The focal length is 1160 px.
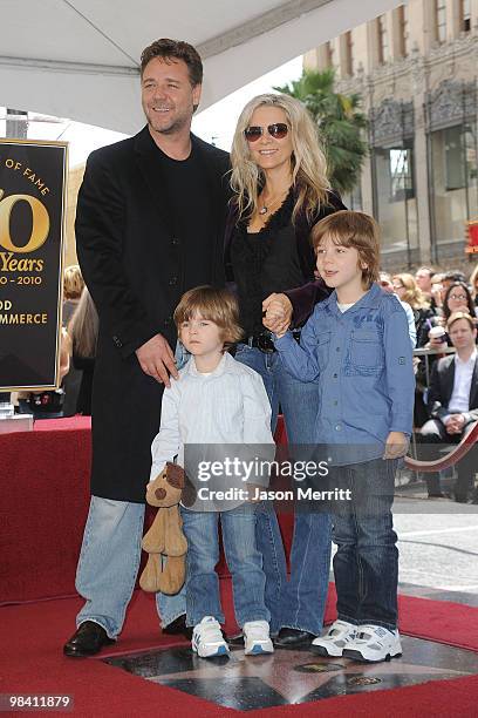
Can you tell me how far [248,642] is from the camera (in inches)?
137

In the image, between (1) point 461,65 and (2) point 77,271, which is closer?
(2) point 77,271

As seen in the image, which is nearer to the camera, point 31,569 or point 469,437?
point 31,569

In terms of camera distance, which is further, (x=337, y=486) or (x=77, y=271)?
(x=77, y=271)

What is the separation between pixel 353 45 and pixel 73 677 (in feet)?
137

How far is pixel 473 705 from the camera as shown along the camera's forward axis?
286 centimetres

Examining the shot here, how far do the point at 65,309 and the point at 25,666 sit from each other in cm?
420

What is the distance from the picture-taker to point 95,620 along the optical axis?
3635mm

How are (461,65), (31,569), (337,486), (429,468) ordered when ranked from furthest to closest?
(461,65) > (429,468) > (31,569) > (337,486)

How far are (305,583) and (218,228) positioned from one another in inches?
46.3

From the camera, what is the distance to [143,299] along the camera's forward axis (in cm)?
366

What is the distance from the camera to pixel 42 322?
15.3 ft

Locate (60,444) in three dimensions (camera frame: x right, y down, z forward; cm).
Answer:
(-69, 33, 448)

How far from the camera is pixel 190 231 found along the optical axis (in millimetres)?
3723

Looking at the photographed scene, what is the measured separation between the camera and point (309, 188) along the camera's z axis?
3559 millimetres

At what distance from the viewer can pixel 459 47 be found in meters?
37.1

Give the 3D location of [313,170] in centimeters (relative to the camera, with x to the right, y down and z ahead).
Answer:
(23, -58, 357)

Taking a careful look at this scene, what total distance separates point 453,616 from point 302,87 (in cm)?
3013

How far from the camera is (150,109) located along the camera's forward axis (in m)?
3.66

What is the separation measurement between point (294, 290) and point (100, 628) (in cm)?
122

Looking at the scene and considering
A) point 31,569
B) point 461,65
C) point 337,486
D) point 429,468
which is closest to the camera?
point 337,486

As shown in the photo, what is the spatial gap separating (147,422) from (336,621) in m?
0.85

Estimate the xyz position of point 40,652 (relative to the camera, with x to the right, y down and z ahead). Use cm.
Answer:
(-62, 92, 362)
